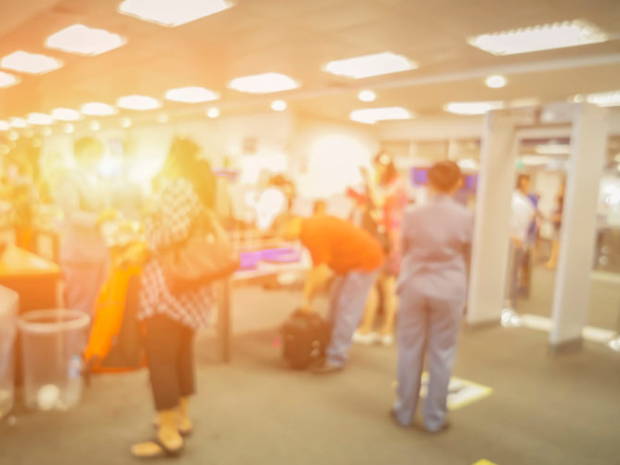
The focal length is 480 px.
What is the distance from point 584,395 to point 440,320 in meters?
1.65

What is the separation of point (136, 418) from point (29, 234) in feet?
12.7

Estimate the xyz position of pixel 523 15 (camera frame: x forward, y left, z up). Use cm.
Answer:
(399, -179, 182)

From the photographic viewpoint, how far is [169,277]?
2.28 m

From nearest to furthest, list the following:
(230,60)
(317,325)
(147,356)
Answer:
(147,356)
(317,325)
(230,60)

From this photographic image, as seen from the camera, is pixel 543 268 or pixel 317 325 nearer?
pixel 317 325

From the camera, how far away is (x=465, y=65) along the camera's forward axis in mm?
5773

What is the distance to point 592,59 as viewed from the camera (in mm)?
5102

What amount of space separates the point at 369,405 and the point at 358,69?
4.36 m

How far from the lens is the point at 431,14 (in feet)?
13.3

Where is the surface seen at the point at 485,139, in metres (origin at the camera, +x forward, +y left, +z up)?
(4.80, -1.77, 0.93)

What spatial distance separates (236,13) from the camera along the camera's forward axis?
4239 millimetres

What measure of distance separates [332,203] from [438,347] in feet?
12.9

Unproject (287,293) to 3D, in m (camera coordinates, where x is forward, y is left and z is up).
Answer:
(6.32, 0.29, -0.80)

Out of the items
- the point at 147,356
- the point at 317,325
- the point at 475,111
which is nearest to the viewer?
the point at 147,356

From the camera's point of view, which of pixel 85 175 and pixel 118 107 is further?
pixel 118 107

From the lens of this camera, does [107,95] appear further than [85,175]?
Yes

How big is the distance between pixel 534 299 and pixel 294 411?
16.2ft

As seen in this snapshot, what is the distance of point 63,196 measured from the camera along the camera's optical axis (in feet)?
10.9

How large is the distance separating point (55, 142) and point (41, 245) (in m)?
11.0

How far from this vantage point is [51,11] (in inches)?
172

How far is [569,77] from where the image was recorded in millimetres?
5699

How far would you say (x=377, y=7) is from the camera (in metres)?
3.98
